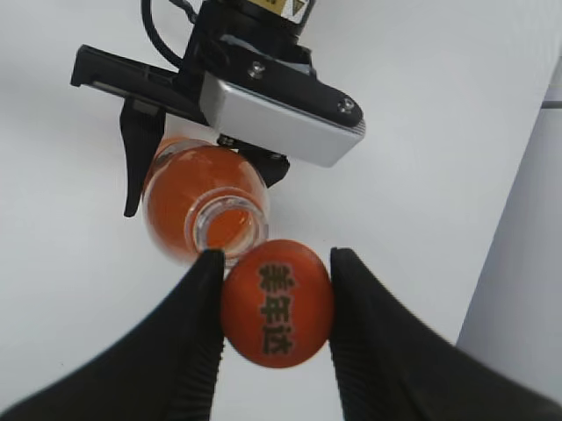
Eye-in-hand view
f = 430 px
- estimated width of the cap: 2.7 centimeters
